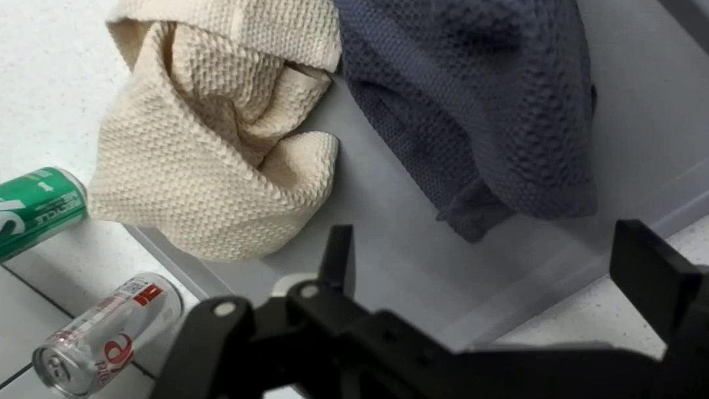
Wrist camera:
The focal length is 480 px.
More than 2.8 cm wide: is that true of the silver can? Reply YES or NO.

YES.

Identify the one closer to the camera: the cream waffle-weave towel at column 223, row 27 or the silver can. Answer in a sentence.

For the cream waffle-weave towel at column 223, row 27 versus the silver can, closer to the camera is the cream waffle-weave towel.

Depth estimate for the navy towel at column 466, row 62, please. Answer in a sentence.

Seen from the camera, the navy towel at column 466, row 62 lies at a depth of 21.0 cm.

How far is the cream waffle-weave towel at column 223, row 27 located from the navy towel at column 466, row 62? Answer in a sentence.

From the cream waffle-weave towel at column 223, row 27 to the navy towel at column 466, row 62 it is 13.6 cm.

